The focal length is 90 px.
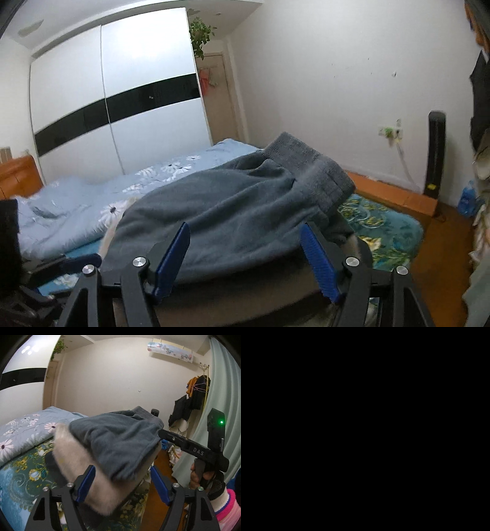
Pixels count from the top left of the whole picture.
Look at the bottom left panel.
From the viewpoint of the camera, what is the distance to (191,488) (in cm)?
14.9

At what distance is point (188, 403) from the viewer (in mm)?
1124

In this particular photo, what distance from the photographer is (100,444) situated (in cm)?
15.6

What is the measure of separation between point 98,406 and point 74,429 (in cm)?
206.7

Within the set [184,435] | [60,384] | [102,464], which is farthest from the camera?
[60,384]

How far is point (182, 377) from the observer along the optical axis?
1181mm

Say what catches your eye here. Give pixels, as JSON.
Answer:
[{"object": "grey-blue knit garment", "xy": [119, 440]}, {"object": "cream fleecy garment", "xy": [83, 470]}]

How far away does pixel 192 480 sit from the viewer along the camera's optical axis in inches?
5.75

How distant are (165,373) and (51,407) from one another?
214.2cm

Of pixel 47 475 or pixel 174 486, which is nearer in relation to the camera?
pixel 174 486

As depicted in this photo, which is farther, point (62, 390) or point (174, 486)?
point (62, 390)

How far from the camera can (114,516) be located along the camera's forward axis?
0.816ft

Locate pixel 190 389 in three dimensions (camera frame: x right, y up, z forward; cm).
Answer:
(109.5, 82.5, 100.9)

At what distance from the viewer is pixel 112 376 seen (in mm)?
1647

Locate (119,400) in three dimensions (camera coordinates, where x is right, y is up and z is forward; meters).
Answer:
(-0.032, 0.860, 1.825)

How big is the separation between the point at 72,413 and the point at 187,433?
195.7 centimetres

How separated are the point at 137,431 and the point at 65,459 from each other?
188 millimetres

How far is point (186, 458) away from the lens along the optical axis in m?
0.86
